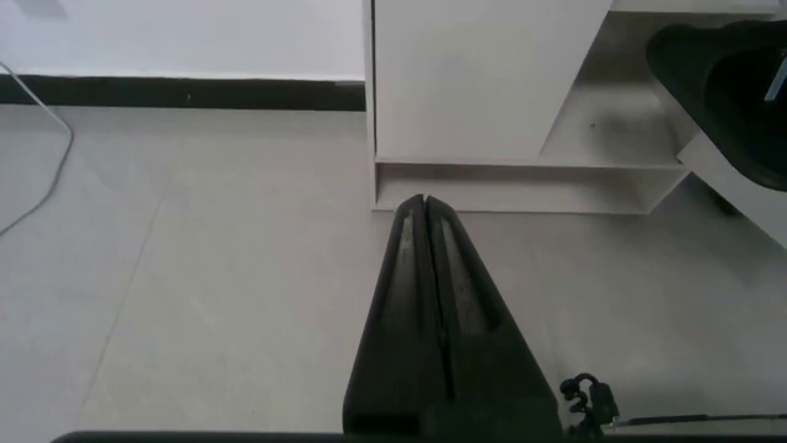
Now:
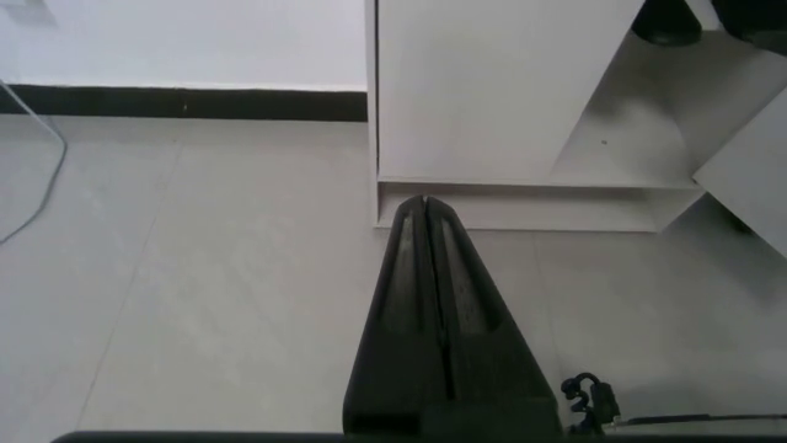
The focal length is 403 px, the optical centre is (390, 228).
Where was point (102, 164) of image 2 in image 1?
[108, 152]
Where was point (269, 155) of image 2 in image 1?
[270, 143]
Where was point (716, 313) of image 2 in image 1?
[702, 288]
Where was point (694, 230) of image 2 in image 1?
[681, 211]
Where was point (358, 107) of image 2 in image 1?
[356, 96]
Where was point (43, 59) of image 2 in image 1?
[51, 51]
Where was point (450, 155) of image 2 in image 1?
[444, 136]
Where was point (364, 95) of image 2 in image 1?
[362, 84]
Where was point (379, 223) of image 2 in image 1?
[377, 205]
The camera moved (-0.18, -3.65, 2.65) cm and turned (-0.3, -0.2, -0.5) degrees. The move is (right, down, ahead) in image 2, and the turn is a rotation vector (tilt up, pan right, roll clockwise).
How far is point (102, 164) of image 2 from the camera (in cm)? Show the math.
Same point in image 1: (108, 152)
Lens distortion: small
With the camera's turn undone = (108, 152) rotated by (0.3, 0.2, 0.5) degrees = (110, 148)
Parallax in y = 148 − 164 = -16 px
Pixels from centre = 148 − 228 = -80 px
Depth = (focal length × move down − pixels from centre × move ahead) / parallax = (403 × (-3.65) − (-80) × 2.65) / (-16) = (-1470.95 − (-212)) / (-16) = -1258.95 / (-16) = 78.7 cm
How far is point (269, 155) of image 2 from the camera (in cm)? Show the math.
Same point in image 1: (270, 143)
Lens distortion: small
With the camera's turn undone = (270, 143) rotated by (0.3, 0.2, 0.5) degrees = (272, 140)
Parallax in y = 140 − 155 = -15 px
Pixels from centre = 140 − 228 = -88 px
Depth = (focal length × move down − pixels from centre × move ahead) / parallax = (403 × (-3.65) − (-88) × 2.65) / (-15) = (-1470.95 − (-233.2)) / (-15) = -1237.75 / (-15) = 82.5 cm
